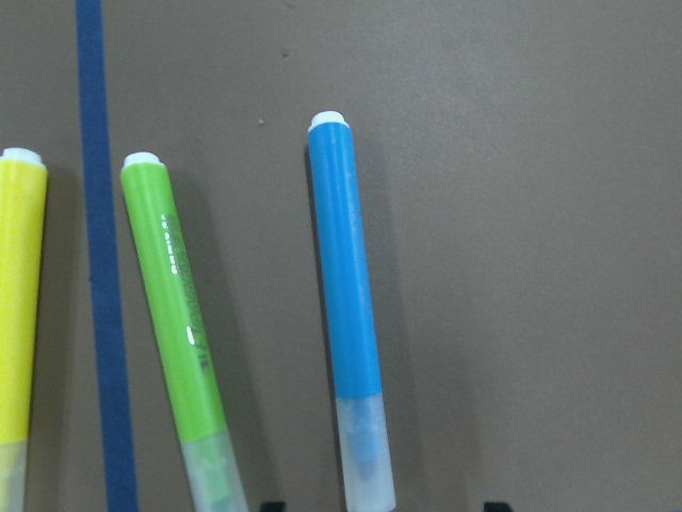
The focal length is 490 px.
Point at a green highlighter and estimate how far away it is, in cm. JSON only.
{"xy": [216, 488], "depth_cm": 14.8}
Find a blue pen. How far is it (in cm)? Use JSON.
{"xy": [363, 440], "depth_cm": 14.5}
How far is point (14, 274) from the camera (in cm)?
15.8
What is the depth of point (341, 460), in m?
0.151
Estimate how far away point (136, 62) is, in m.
0.185
